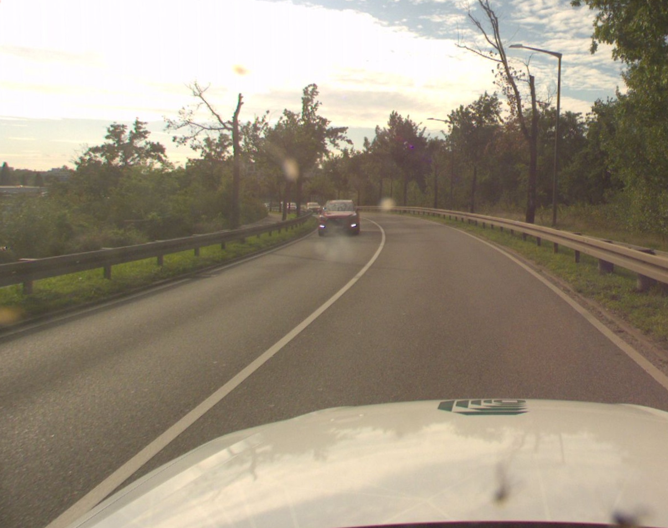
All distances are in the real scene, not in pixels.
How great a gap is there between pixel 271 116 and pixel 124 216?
923 cm

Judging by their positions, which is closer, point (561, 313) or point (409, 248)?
point (561, 313)

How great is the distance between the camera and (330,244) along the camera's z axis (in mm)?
21445

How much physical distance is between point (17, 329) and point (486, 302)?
20.1 feet

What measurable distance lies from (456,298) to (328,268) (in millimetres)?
5707

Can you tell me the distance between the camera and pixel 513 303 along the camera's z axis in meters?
7.65

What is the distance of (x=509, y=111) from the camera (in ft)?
61.7

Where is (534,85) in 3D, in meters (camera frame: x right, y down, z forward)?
(7.44, -6.55, 18.54)

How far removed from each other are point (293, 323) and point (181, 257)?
8762 mm

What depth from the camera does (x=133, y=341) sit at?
23.2 feet

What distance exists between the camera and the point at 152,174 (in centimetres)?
2679

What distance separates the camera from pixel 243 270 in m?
14.1

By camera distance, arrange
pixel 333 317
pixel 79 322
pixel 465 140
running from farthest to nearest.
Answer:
1. pixel 465 140
2. pixel 79 322
3. pixel 333 317

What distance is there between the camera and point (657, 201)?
662 inches

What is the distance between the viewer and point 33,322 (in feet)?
28.5

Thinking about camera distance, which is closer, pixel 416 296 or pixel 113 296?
pixel 416 296

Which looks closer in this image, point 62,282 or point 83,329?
point 83,329

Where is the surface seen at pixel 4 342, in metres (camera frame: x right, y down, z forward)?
(-3.67, 0.84, 7.69)

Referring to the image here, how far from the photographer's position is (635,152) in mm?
17450

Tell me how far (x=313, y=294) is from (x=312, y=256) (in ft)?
23.7

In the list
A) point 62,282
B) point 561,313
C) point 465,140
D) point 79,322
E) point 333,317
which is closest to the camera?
point 561,313

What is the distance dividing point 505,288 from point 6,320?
22.8 ft

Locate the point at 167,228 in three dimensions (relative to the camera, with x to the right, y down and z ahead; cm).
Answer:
(-623, -150, 2367)
